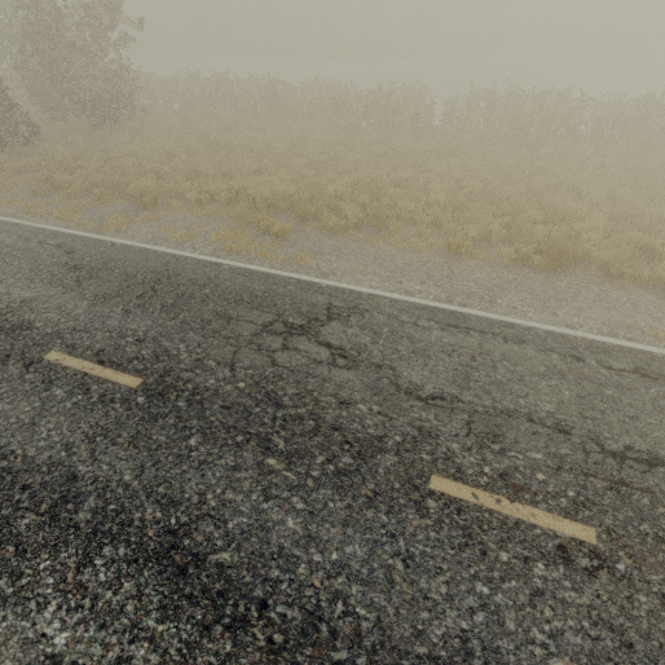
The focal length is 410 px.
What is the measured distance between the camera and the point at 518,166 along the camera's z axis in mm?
14067

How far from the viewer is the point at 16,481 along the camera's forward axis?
467 centimetres

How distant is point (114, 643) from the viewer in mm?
3504

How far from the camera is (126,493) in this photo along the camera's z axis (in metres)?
4.53

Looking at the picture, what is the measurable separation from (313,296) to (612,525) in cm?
537

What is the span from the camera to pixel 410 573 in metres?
3.84

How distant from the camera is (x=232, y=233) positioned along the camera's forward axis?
10.3m

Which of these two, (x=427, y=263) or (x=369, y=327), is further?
(x=427, y=263)

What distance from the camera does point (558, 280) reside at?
8341 mm

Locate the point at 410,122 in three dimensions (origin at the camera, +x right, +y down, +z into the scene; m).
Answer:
(3.31, -8.89, 17.44)

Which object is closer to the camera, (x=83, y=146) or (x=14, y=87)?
(x=83, y=146)

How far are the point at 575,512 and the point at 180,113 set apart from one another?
919 inches

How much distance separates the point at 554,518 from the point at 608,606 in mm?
796

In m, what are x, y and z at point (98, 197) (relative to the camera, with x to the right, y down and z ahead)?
(-6.76, -3.93, 12.00)

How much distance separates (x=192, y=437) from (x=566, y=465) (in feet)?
14.4

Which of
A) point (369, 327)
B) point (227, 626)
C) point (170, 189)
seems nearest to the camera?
point (227, 626)

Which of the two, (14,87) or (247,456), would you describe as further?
(14,87)

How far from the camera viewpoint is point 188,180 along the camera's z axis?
42.6 feet

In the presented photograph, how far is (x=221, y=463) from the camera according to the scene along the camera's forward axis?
4.79 meters

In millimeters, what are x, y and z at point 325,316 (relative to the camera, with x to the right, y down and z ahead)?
(-122, -283, 7109)

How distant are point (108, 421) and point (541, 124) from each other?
57.5ft

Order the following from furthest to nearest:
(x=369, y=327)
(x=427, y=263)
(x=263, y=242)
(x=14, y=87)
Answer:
(x=14, y=87), (x=263, y=242), (x=427, y=263), (x=369, y=327)

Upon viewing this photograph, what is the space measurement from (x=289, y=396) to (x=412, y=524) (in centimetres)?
224
